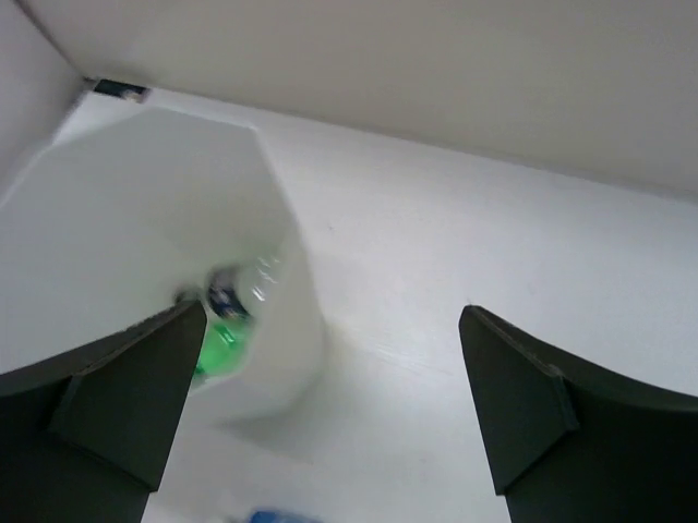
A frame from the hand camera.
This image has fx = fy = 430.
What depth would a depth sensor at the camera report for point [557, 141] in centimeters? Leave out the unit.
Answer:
54.0
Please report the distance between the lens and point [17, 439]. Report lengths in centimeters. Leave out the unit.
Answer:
6.8
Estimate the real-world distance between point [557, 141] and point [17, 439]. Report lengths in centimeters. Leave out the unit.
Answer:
60.0
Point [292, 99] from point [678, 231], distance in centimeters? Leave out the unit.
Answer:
55.0
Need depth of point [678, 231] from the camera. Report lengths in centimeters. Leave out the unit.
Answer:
52.6
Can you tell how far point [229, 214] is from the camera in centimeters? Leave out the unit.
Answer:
47.8
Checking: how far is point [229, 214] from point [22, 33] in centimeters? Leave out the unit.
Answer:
54.8
